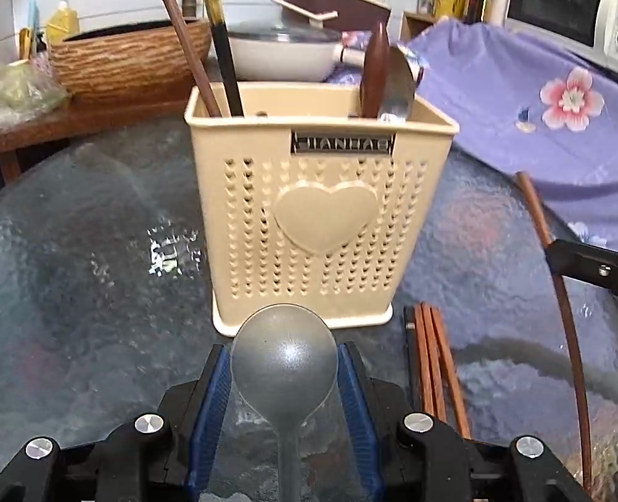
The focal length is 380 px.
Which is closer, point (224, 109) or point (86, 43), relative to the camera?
point (224, 109)

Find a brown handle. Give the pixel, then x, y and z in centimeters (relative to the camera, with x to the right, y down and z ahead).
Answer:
(377,71), at (4.2, -10.8, 20.8)

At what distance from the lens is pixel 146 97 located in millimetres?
680

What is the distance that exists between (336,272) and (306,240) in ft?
0.12

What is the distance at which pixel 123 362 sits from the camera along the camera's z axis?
22.9cm

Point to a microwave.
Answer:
(577, 7)

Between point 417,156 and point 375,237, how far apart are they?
0.188 feet

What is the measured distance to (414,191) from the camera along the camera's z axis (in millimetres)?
207

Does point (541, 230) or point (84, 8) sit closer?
point (541, 230)

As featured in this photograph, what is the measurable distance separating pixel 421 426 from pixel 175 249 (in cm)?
29.5

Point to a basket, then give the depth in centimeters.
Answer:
(126, 55), 59.4 centimeters

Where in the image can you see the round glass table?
(52, 259)

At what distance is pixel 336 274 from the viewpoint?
24.1 centimetres

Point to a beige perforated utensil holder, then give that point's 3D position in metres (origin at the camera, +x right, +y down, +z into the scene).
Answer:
(317, 204), at (0.004, -0.025, 0.199)

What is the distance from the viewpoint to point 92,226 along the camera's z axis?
34.6cm

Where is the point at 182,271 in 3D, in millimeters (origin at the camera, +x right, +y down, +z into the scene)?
(-107, 17, 308)

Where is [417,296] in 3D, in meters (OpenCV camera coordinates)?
(0.092, 0.038, 0.308)

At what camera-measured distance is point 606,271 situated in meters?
0.14

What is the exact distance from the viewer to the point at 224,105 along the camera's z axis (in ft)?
0.71

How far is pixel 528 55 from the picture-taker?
742mm

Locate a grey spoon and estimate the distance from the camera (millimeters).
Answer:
[285, 370], 115 millimeters

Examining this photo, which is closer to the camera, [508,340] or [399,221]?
[399,221]

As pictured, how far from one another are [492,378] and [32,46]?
121.4cm
